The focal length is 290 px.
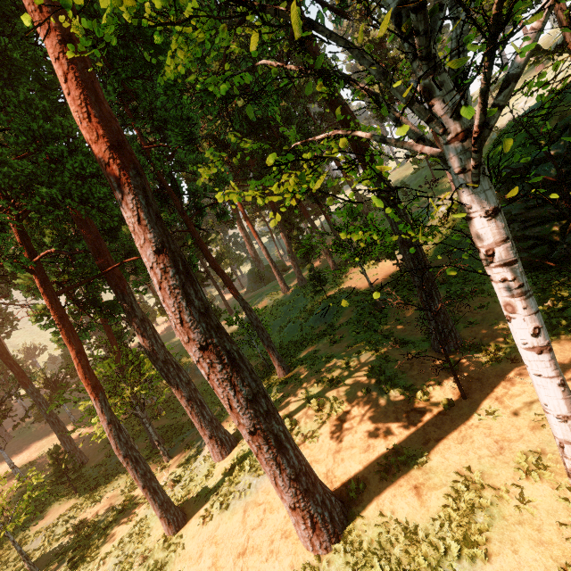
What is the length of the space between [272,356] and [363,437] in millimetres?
8331

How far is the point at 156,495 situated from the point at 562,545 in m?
12.1

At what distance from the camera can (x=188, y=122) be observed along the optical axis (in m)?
16.5

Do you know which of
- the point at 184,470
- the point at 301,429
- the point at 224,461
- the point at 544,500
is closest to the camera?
the point at 544,500

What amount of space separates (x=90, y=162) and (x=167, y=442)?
64.8ft

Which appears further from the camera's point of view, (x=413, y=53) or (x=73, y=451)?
(x=73, y=451)

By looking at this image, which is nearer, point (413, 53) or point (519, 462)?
point (413, 53)

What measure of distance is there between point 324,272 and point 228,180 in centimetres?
2075

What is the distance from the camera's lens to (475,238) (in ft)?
18.1

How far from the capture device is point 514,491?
22.3 feet

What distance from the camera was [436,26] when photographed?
15.3 ft

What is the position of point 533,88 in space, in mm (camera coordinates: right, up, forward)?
(32365, 25625, 37188)

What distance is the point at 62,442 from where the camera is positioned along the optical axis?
72.8 feet

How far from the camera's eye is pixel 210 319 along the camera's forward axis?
699 centimetres

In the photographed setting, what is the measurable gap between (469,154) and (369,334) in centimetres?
1382

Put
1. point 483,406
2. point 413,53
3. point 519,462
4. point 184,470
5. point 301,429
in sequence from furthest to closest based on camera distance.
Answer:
point 184,470 > point 301,429 > point 483,406 > point 519,462 > point 413,53

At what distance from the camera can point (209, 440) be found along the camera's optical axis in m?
13.5

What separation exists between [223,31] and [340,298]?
22.2m

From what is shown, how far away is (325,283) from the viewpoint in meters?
24.8

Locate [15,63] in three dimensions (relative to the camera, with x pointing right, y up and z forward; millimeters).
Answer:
(-7917, 6504, 8375)

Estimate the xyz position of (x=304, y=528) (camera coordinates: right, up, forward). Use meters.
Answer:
(0.51, -6.51, 7.64)

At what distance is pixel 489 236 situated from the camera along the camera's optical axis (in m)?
5.28

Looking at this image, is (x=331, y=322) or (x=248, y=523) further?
(x=331, y=322)
